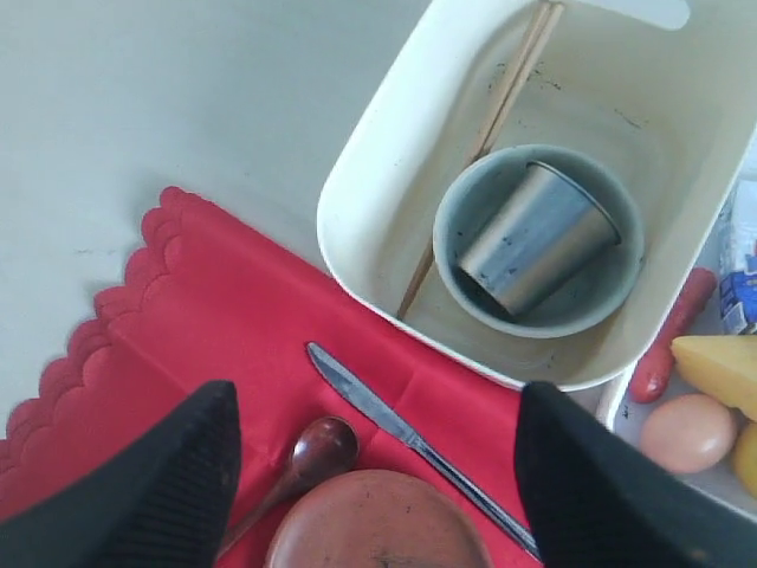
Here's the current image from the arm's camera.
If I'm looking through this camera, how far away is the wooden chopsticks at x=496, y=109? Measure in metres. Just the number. 0.45
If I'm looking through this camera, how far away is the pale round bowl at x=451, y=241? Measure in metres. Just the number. 0.39
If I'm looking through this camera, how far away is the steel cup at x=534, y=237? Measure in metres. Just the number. 0.35
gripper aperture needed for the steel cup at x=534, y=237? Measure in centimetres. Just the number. 6
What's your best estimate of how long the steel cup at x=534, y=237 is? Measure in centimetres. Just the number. 8
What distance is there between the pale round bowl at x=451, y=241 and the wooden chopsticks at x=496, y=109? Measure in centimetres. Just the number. 13
